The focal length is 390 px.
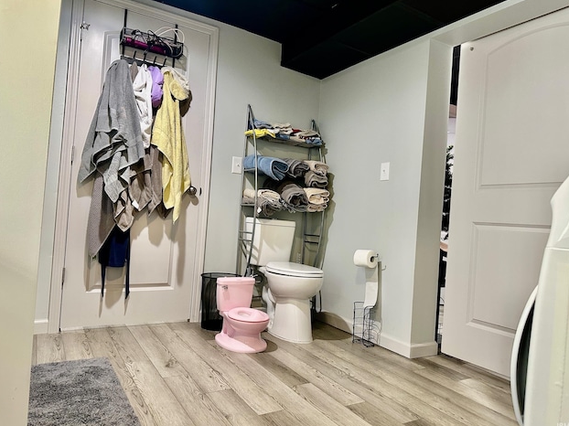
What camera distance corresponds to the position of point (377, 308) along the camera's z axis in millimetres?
2594

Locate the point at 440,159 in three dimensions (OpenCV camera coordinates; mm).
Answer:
(976, -335, 2457)

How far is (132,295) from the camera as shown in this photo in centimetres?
261

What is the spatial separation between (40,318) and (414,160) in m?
2.44

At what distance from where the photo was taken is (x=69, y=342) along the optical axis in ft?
7.25

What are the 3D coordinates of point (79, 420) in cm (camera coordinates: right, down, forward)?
(-73, 73, 140)

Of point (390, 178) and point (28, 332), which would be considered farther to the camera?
point (390, 178)

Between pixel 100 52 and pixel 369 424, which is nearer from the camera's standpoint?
pixel 369 424

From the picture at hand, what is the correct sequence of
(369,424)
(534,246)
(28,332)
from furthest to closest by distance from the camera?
(534,246) > (369,424) > (28,332)

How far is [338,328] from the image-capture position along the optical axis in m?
2.89

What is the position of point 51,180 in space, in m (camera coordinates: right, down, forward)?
(-1.38, -0.19, 2.35)

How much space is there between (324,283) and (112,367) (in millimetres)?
1674

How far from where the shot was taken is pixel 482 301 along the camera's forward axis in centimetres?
222

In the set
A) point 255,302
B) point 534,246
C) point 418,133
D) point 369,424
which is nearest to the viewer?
point 369,424

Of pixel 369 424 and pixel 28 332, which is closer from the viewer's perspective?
pixel 28 332

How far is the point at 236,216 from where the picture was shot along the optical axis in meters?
2.94

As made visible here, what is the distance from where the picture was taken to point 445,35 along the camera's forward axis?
7.63 ft

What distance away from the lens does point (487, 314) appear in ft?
7.18

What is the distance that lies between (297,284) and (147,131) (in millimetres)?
1352

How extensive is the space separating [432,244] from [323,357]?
37.7 inches

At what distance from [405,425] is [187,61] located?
2.53 metres

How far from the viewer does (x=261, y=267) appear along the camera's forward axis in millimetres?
2849

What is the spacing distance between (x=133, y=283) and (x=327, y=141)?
182 cm
